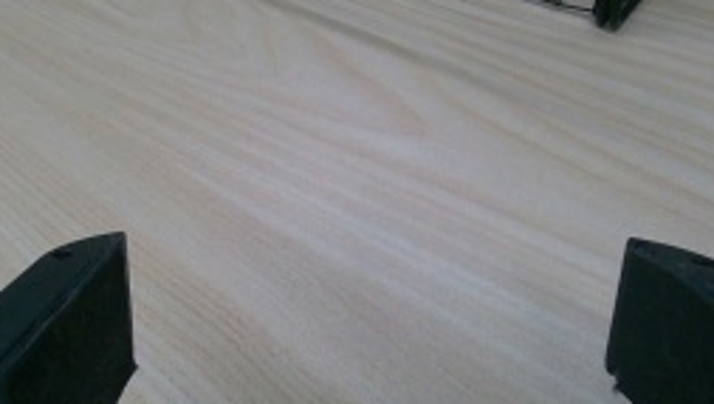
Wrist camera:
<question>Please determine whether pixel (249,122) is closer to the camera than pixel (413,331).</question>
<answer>no</answer>
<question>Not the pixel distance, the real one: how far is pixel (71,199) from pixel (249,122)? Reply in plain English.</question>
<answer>I get 0.058 meters.</answer>
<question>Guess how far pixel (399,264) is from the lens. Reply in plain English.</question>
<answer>Estimated at 0.153 meters.</answer>
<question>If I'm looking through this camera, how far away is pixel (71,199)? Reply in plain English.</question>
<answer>Its depth is about 0.177 meters.</answer>
